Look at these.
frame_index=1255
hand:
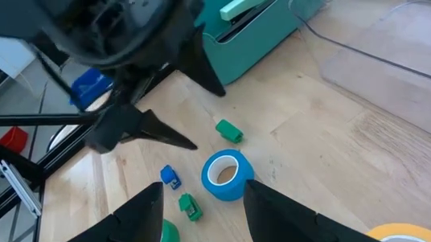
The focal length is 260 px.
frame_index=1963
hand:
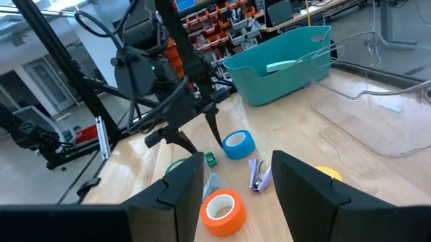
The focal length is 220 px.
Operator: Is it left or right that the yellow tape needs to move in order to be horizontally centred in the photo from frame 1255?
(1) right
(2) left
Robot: 2
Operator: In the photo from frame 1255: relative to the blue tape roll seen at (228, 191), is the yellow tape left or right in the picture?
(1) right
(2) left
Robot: 1
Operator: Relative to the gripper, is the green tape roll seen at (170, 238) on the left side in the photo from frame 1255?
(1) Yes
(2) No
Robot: 1
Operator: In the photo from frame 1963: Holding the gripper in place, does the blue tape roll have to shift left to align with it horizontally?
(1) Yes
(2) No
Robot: 1
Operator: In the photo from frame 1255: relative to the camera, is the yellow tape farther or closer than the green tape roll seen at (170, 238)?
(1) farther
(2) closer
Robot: 2
